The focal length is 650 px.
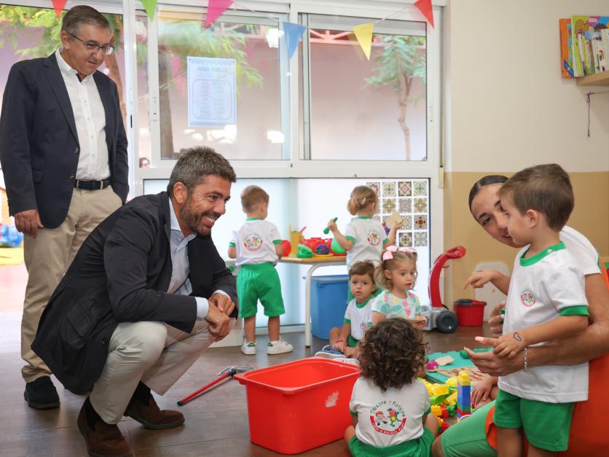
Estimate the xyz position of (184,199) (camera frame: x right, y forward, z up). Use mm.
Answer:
(-450, 2443, 109)

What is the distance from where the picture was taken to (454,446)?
2.14 m

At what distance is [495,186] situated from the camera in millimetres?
2149

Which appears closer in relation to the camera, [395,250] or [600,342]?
[600,342]

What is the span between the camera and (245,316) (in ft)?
14.0

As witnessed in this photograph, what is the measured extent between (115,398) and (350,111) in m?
3.36

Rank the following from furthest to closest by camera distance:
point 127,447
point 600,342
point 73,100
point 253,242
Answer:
1. point 253,242
2. point 73,100
3. point 127,447
4. point 600,342

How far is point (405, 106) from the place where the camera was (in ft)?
17.2

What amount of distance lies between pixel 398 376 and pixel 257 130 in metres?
3.07

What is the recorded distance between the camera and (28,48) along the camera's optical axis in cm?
772

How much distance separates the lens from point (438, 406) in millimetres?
2850

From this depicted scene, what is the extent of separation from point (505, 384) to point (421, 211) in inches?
136

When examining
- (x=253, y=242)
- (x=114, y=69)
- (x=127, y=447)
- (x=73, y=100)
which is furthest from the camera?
(x=114, y=69)

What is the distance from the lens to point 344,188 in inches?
202

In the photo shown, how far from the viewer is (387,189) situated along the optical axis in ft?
17.0

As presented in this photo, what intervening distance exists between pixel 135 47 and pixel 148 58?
118 millimetres

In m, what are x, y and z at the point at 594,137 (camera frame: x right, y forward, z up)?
(2.44, 5.49, 0.77)

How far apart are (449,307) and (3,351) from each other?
3.28 m

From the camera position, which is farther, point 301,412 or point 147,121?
point 147,121

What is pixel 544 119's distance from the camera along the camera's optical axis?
533 cm

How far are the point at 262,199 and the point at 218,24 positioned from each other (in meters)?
1.40

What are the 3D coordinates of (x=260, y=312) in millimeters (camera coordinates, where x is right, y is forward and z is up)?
(-332, 4901, -630)

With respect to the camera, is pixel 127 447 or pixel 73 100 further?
pixel 73 100
